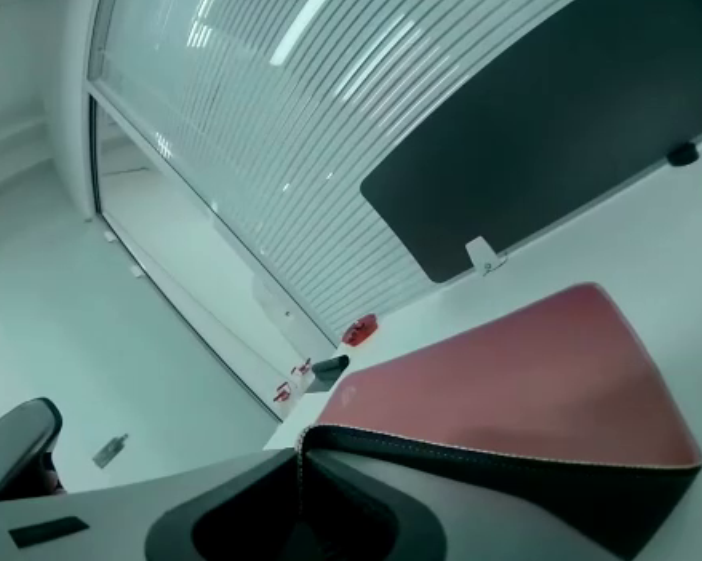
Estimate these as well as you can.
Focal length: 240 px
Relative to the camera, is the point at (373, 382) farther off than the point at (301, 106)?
no
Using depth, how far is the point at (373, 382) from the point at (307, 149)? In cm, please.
47.8 cm
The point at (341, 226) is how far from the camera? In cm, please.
55.1 cm
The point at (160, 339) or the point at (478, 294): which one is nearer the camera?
the point at (478, 294)
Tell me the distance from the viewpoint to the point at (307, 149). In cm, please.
49.4 cm
